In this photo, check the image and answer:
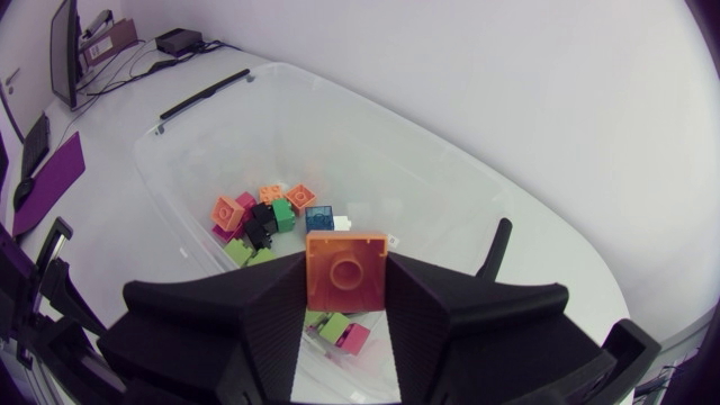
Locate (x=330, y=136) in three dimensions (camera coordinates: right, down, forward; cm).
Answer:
(-2.0, -5.5, 26.3)

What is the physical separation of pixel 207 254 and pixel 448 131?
0.49m

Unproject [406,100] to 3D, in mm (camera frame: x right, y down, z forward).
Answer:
(118, -185, 501)

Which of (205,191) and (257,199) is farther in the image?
(257,199)

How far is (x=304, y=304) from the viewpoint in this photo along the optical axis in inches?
3.64

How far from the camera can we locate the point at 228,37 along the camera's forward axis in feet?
2.19

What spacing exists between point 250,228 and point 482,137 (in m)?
0.44

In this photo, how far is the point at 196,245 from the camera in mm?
122

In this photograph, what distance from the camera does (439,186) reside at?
0.704ft

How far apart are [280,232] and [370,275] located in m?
0.24

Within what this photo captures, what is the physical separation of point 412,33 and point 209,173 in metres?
0.41

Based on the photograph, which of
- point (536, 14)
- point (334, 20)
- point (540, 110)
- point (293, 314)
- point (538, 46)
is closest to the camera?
point (293, 314)

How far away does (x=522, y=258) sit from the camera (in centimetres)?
33.9

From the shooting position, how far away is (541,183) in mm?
417

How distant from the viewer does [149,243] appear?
28.0 centimetres

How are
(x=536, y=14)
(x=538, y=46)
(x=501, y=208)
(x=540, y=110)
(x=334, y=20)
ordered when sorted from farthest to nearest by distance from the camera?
(x=334, y=20)
(x=540, y=110)
(x=538, y=46)
(x=536, y=14)
(x=501, y=208)

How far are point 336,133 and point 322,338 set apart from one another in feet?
0.71

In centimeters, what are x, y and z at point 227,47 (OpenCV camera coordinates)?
(-40.5, -47.1, 68.7)

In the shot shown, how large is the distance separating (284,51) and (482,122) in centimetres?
51.5

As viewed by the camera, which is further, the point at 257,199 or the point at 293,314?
the point at 257,199

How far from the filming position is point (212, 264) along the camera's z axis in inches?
4.60

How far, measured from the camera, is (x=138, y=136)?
15.93 inches
